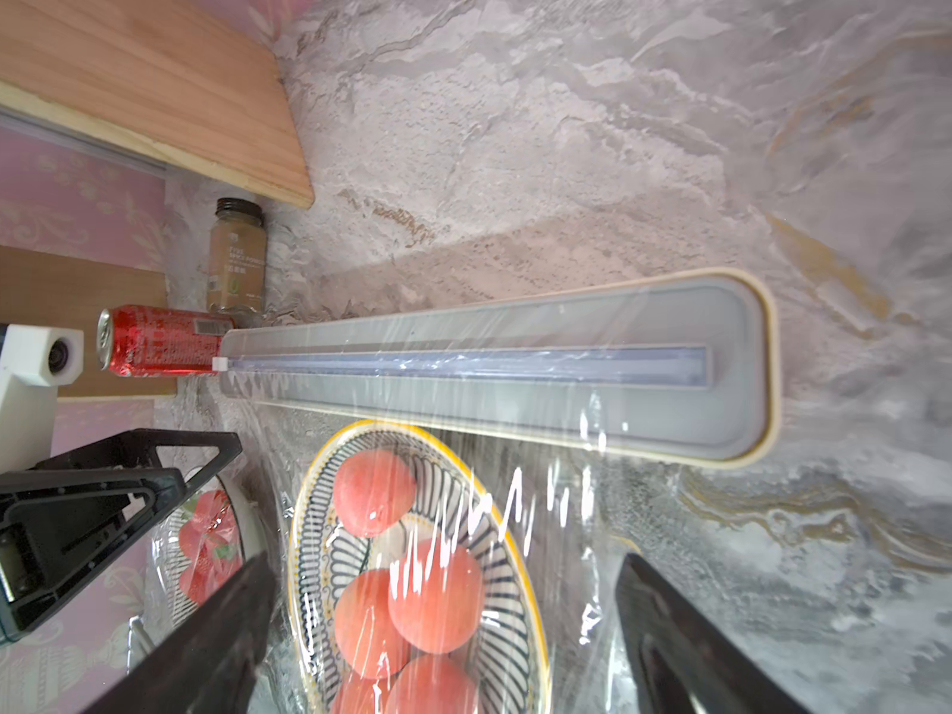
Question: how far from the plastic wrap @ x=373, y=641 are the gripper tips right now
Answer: 6.2 inches

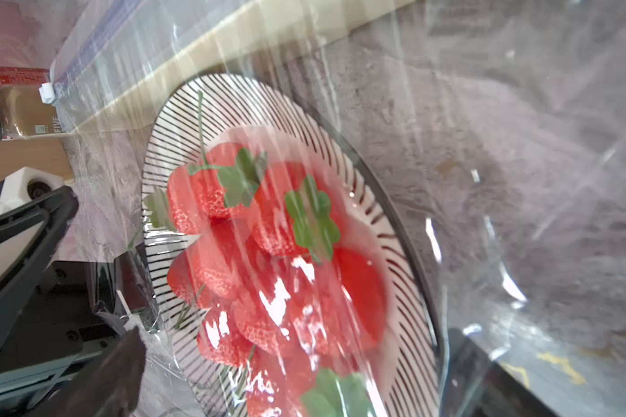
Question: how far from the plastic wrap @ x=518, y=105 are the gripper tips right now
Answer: 4.0 inches

